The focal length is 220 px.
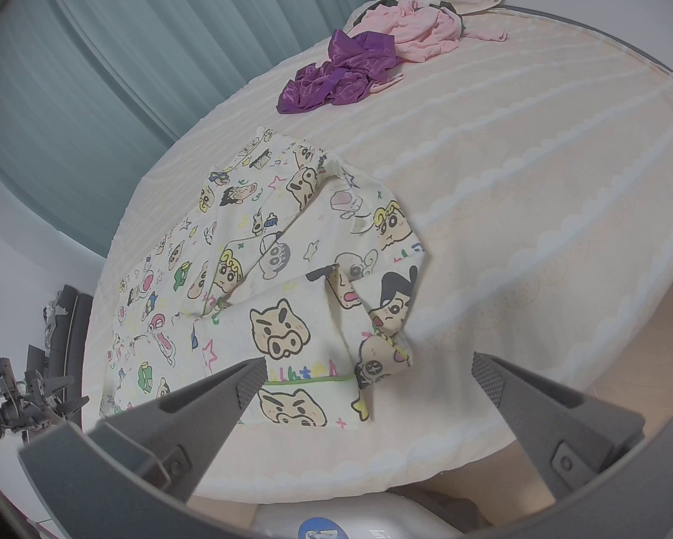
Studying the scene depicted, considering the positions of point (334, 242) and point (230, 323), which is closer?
point (230, 323)

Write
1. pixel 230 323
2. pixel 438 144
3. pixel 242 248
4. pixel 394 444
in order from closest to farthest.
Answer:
pixel 394 444 → pixel 230 323 → pixel 438 144 → pixel 242 248

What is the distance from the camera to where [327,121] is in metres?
0.303

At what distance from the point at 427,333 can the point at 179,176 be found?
30.06 inches

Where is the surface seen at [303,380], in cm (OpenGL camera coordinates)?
(-2.3, -7.3, -13.8)

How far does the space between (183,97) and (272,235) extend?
5.208 ft

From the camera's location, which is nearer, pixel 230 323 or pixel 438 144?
pixel 230 323

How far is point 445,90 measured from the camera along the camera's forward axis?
0.228 meters

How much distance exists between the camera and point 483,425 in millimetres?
100

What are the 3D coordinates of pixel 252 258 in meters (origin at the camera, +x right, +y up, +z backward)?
(-0.092, 0.011, -0.235)

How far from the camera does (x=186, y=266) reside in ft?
0.991

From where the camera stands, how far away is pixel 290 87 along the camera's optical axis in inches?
14.81

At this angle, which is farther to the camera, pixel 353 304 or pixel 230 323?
pixel 230 323

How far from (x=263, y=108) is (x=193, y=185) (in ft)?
0.884

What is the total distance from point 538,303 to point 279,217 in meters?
0.252

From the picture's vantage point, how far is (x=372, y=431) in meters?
0.125

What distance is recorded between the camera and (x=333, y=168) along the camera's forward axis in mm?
217

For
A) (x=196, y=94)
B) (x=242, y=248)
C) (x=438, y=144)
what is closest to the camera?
(x=438, y=144)

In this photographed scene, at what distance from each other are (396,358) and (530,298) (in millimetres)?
98

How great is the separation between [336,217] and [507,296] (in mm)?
160

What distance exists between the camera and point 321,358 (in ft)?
0.441

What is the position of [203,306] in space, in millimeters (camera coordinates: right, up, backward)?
(-153, -44, -233)

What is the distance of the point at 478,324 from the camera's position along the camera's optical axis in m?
0.122
